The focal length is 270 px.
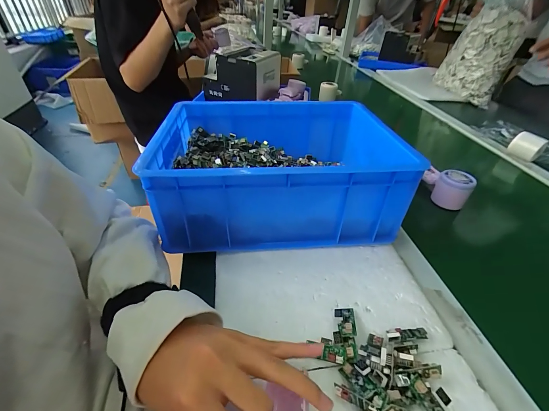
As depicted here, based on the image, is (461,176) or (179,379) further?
(461,176)

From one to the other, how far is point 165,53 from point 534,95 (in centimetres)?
129.1

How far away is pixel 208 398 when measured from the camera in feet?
0.56

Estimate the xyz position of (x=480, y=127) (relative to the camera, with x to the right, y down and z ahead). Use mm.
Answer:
(571, -217, 745)

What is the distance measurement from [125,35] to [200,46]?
1.016 ft

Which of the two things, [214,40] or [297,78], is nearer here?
[297,78]

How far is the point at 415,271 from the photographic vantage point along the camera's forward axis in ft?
1.21

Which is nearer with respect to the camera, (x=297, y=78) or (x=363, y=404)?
(x=363, y=404)

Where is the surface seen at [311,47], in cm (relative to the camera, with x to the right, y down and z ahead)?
(24.5, -104.6, 177.1)

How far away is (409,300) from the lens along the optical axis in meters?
0.32

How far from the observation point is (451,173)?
0.48 meters

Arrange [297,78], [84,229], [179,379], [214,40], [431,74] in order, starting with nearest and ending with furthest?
[179,379], [84,229], [297,78], [214,40], [431,74]

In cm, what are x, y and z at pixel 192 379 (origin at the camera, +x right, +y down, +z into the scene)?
(-5.3, 11.3, 17.5)

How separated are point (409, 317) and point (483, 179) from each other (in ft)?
3.55

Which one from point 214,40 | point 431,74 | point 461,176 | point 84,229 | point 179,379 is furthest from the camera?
point 431,74

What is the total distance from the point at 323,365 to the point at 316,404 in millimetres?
65

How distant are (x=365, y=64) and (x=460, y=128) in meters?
0.72

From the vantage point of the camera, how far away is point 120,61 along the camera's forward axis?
750mm

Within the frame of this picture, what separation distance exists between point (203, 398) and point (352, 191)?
0.816 ft

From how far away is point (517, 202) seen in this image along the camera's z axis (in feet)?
3.31

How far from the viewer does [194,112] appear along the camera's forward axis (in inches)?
18.74

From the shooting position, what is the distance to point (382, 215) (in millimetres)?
356

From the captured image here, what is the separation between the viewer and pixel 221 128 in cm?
49.5
